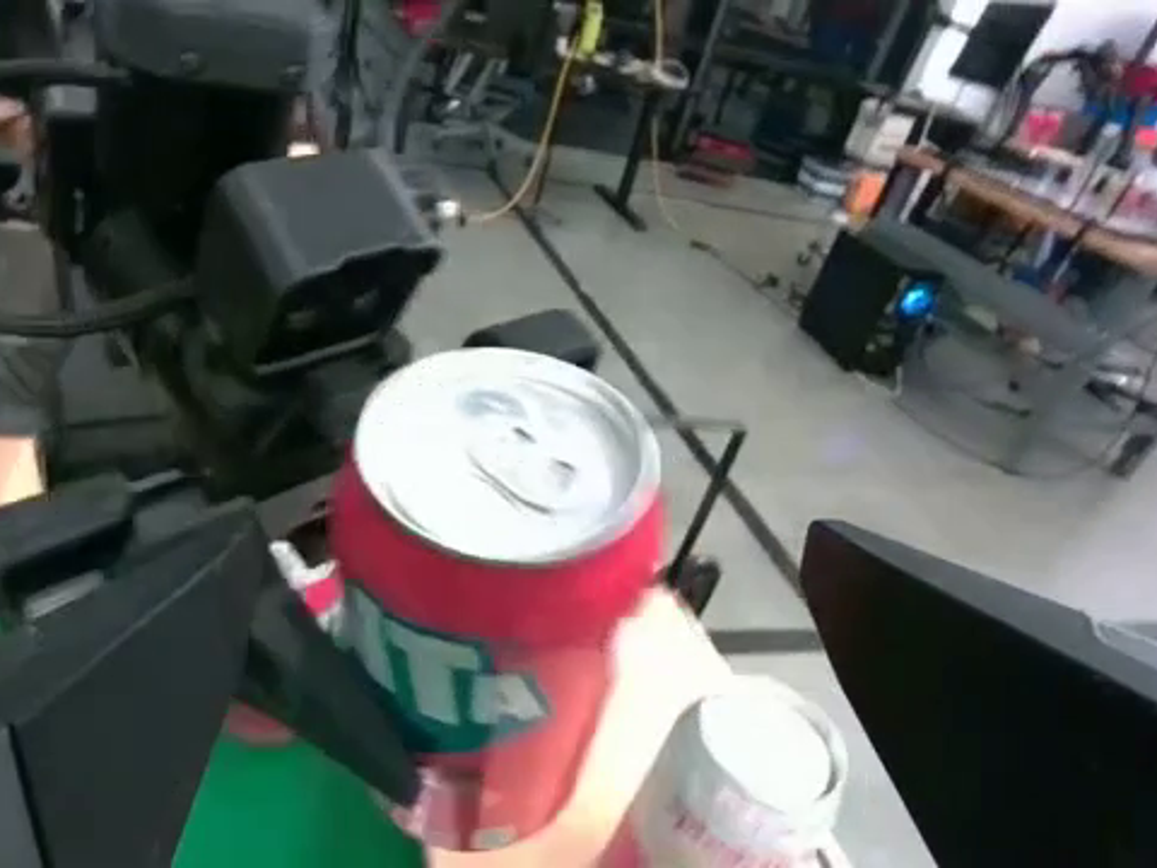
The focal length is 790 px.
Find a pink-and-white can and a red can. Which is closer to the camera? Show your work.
Pink-and-white can: pixel (733, 808), depth ≈ 27.4 cm
Red can: pixel (497, 485), depth ≈ 13.9 cm
Comparison: 13.9 < 27.4
Closer: red can
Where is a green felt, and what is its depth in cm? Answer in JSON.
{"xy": [283, 811], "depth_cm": 39.8}
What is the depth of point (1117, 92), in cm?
283.7
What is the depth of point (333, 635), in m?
0.177
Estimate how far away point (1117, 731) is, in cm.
6.3
